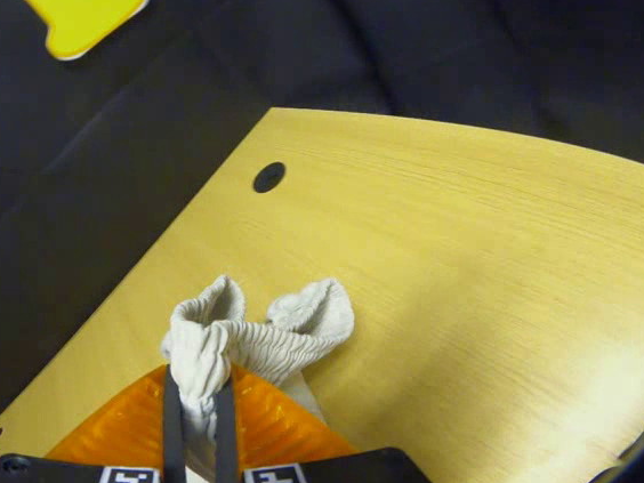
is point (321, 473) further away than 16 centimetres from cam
No

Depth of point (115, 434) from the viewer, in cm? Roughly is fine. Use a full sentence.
The distance from the camera to point (115, 434) is 7 centimetres.

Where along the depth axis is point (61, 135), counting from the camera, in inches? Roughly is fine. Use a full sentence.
Along the camera's viewing axis, point (61, 135) is 14 inches out.

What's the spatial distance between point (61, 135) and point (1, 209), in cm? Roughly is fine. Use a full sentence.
Between point (61, 135) and point (1, 209), the distance is 14 centimetres.

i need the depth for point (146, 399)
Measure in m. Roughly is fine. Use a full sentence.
Point (146, 399) appears at a camera distance of 0.10 metres.

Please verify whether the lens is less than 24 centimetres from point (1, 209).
No

